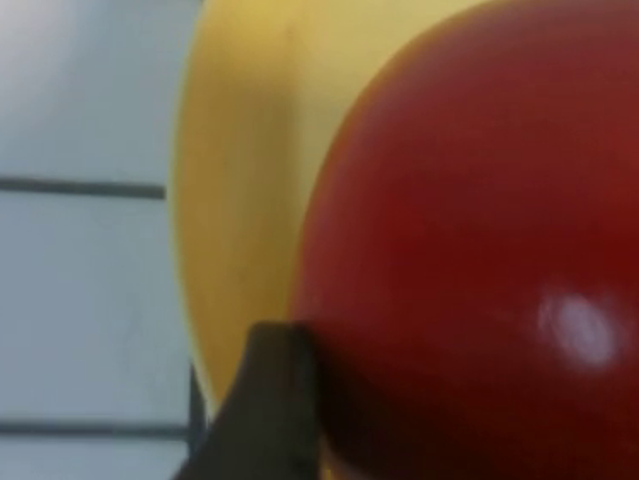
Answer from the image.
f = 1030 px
Give me the range from the camera to the surface at [503, 433]. Use inches.
3.6
Any idea how far the surface at [503, 448] is from the surface at [21, 422], in inches?
3.5
What's the camera depth reading for the surface at [142, 169], in inches?
6.7
Of the surface at [21, 422] and the surface at [602, 428], which has the smaller depth?
surface at [602, 428]
